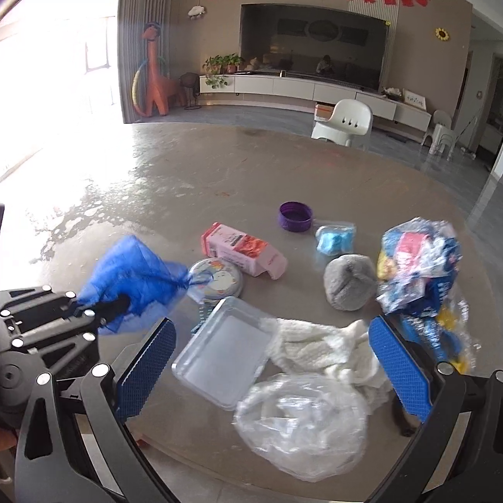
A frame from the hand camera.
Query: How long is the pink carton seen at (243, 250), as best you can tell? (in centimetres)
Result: I'd say 9.7 centimetres.
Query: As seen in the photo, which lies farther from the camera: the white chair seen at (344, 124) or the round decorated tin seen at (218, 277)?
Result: That's the white chair.
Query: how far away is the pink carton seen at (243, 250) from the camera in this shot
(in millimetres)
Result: Maybe 235 millimetres.
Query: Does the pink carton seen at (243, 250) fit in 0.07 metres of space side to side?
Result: Yes.
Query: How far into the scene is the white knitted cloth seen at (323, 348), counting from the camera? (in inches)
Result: I'd estimate 6.8 inches.
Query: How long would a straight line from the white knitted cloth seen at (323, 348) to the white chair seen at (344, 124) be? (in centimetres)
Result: 152.9 centimetres or so.
